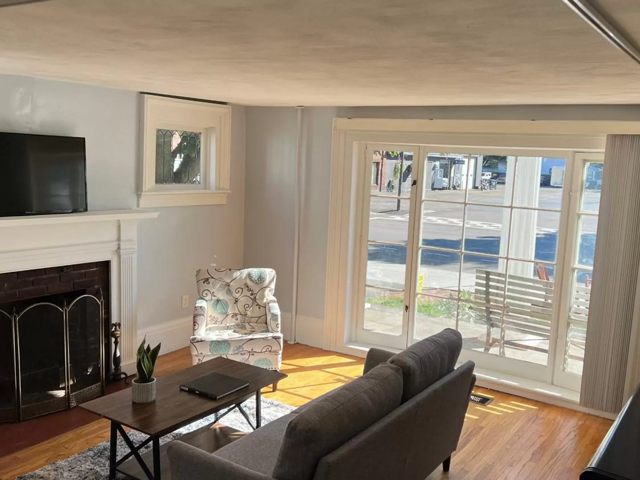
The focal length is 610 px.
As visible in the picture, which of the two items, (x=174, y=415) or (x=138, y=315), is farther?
(x=138, y=315)

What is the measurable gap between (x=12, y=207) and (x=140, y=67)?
1.50 metres

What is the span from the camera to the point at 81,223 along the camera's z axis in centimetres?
429

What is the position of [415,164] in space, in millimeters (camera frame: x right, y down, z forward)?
(794, -629, 5038)

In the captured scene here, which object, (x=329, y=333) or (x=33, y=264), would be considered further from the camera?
(x=329, y=333)

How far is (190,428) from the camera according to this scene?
3.89 m

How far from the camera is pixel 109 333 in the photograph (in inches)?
180

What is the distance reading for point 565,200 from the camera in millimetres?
4360

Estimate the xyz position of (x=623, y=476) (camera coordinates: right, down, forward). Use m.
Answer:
(1.01, 0.78, 1.98)

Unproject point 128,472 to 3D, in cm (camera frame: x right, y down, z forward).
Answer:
(-98, 119, 316)

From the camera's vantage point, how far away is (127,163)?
474 cm

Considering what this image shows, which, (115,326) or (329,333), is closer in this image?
(115,326)

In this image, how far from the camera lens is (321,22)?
5.77 ft

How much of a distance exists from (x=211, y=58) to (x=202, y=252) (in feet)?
10.3

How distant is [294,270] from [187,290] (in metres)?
0.98

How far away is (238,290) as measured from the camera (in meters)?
4.94

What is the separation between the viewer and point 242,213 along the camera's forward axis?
590 centimetres

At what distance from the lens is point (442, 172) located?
491cm

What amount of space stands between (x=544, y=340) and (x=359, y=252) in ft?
5.63

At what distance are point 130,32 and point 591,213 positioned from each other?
3.42 meters

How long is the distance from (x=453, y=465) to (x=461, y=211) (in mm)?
2047

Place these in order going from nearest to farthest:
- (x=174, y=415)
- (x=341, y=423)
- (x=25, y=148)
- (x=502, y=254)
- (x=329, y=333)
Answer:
(x=341, y=423)
(x=174, y=415)
(x=25, y=148)
(x=502, y=254)
(x=329, y=333)

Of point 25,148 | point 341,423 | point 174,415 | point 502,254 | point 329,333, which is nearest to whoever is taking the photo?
point 341,423
